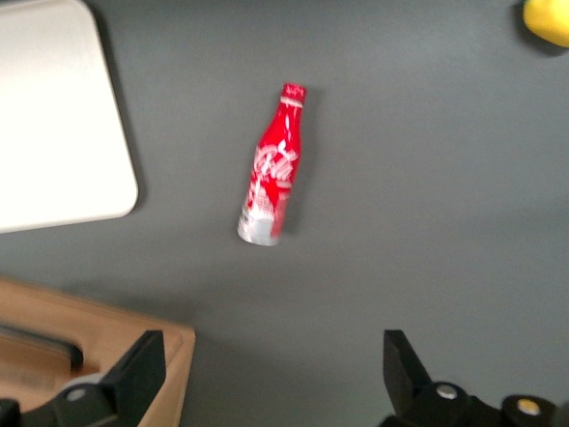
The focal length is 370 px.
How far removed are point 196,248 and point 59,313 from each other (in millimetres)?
206

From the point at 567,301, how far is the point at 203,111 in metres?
0.532

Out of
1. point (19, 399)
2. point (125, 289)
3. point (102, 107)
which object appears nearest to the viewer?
point (19, 399)

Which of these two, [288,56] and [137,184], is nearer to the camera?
[288,56]

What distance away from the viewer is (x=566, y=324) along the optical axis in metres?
0.487

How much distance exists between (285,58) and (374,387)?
467 millimetres

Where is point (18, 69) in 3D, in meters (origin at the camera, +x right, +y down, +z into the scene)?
(-0.329, -0.180, 0.463)

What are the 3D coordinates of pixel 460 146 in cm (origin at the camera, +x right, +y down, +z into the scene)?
(21.2, -8.1, 44.0)

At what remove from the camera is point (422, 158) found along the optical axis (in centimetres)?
44.8

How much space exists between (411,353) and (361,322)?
413mm

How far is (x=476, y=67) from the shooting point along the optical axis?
41.6 centimetres

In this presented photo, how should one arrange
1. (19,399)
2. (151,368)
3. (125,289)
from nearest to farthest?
1. (151,368)
2. (19,399)
3. (125,289)

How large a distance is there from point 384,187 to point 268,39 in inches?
8.88

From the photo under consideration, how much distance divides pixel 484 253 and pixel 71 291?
572 mm

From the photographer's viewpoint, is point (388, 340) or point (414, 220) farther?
point (414, 220)

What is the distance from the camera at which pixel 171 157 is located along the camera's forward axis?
477 mm

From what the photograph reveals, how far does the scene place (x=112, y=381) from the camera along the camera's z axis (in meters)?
0.108

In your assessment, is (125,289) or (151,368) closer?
(151,368)

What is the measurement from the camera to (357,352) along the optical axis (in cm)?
52.5

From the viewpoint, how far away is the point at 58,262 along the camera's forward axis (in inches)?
20.91

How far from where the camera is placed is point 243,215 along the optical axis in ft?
1.468

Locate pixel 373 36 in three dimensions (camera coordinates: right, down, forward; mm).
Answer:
(102, -203, 418)

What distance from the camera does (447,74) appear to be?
421mm
